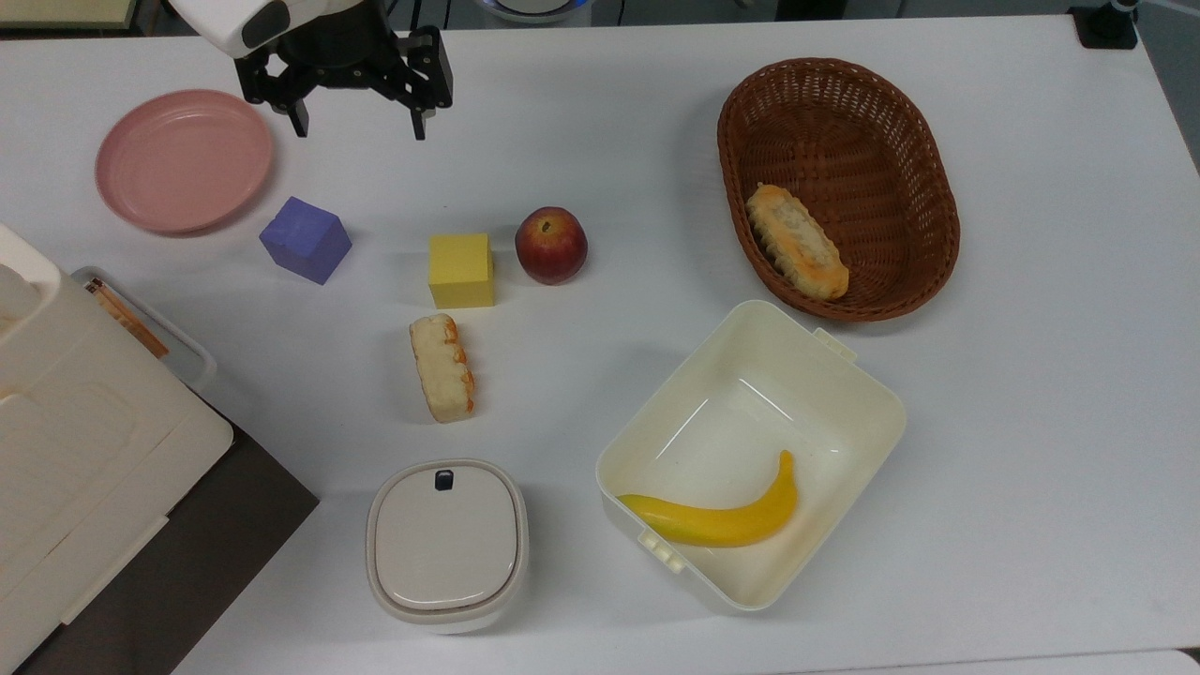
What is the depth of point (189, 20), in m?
0.475
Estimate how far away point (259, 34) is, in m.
0.486
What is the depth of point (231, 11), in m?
0.467
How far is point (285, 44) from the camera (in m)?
0.549
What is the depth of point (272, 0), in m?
0.474
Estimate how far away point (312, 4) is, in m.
0.492
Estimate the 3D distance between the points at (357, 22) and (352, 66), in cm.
5.7
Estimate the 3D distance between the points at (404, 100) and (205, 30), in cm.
17.5
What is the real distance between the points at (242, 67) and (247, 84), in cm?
1.8
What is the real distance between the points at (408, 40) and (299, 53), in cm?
7.8
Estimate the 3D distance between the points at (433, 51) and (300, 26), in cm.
9.6
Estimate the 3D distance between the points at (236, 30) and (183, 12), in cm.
3.3
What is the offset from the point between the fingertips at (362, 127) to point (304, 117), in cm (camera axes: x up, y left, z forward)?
0.5, 4.2, -1.4
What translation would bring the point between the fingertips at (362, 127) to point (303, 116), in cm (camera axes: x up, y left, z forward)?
0.5, 4.3, -1.4
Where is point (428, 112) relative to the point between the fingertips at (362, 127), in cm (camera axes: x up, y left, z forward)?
0.7, -5.8, -2.1
